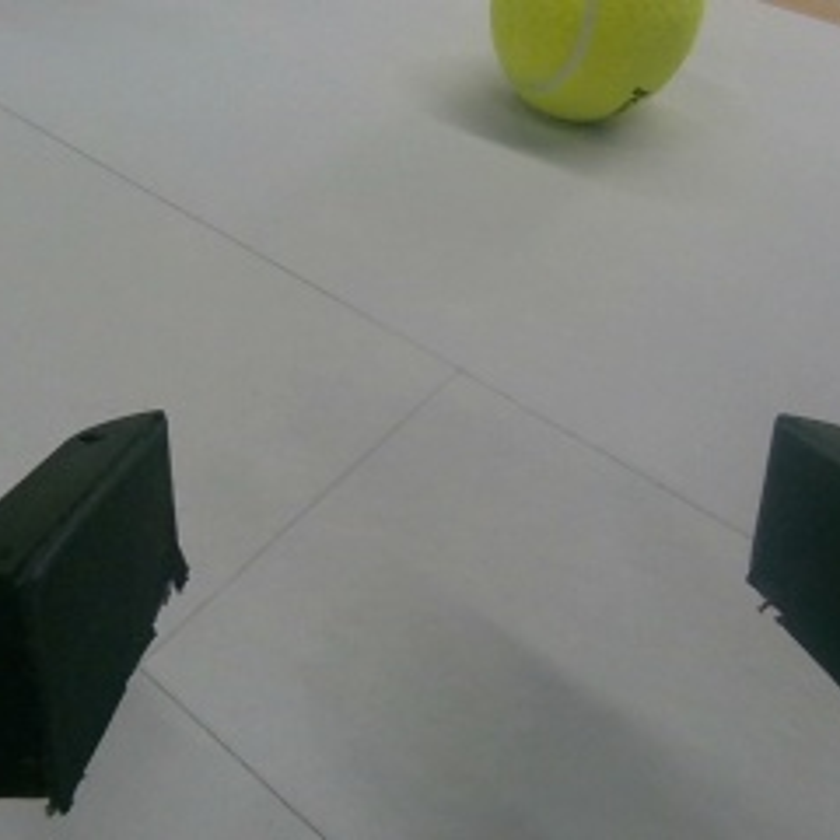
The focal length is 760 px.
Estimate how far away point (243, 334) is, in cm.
17.8
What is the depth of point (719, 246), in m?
0.217
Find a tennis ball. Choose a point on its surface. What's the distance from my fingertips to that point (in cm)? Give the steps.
Where the fingertips would meet: pixel (454, 463), depth ≈ 11.2 cm
Tennis ball: pixel (593, 54), depth ≈ 22.3 cm
Forward = object depth − fingertip depth = 22.3 − 11.2 = 11.1 cm
Right of the fingertips ≈ 5.0 cm
Down from the fingertips ≈ -11.4 cm
Distance = √(forward² + right² + down²) = √(11.1² + 5.0² + (-11.4)²) = 16.7 cm
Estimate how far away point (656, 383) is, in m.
0.178
